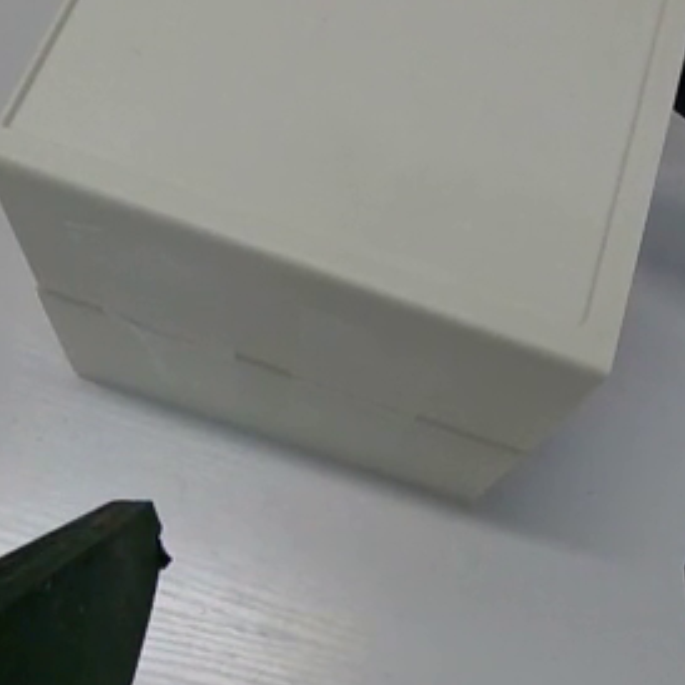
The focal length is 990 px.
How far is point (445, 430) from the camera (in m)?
0.33
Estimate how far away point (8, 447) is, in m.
0.38
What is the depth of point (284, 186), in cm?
25.3
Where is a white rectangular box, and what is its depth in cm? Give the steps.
Pixel: (324, 146)
Opposite edges: (55, 27), (656, 166)
Apparent size = sqrt((656 - 55)**2 + (166 - 27)**2) = 617 px
True size ~ 16.5 cm
Depth = focal length * true size / apparent size = 990 * 16.5 / 617 = 26.5 cm
